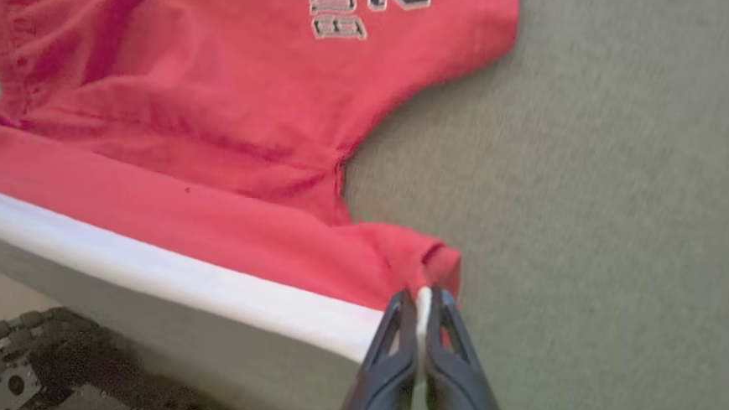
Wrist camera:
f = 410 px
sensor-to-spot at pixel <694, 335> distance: 17cm.
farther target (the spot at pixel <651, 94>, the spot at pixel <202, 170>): The spot at pixel <202, 170>.
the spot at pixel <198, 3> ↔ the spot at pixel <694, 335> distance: 31cm.
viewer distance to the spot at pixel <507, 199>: 20cm.
